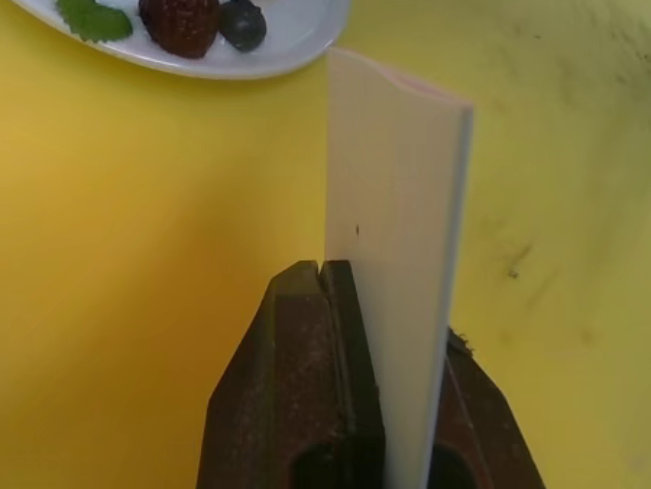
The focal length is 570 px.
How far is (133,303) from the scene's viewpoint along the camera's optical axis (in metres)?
0.112

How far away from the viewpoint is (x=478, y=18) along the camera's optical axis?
0.243 metres

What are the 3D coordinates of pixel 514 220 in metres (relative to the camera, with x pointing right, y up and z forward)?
(0.059, 0.007, 0.183)

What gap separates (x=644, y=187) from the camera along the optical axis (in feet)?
0.779

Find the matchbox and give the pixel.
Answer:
(395, 308)

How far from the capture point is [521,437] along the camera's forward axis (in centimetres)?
6.5

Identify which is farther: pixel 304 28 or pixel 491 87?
pixel 491 87

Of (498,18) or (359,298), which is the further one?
(498,18)

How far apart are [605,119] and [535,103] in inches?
1.68

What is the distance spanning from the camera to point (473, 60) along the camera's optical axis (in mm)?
224

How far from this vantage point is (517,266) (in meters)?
0.172

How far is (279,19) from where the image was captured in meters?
0.158

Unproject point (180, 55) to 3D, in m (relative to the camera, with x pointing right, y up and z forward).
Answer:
(-0.035, 0.045, 0.133)

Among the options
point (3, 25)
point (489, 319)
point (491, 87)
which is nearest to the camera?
point (3, 25)

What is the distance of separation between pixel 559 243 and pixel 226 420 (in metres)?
0.154

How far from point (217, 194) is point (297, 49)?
0.053 m

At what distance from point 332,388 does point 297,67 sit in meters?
0.115

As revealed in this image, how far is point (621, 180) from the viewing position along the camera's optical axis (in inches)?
9.10
